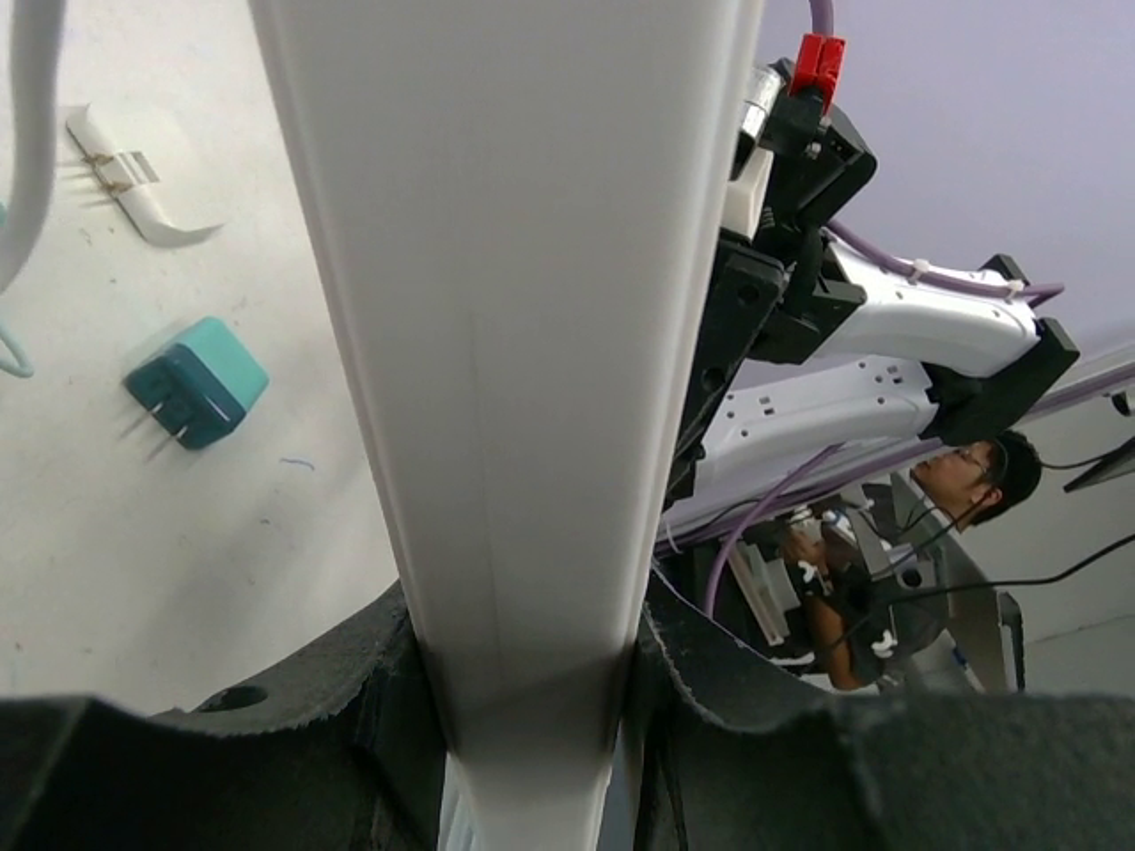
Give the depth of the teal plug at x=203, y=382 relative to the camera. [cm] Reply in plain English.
The teal plug at x=203, y=382 sits 27.9cm from the camera.
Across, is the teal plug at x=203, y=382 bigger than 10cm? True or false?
False.
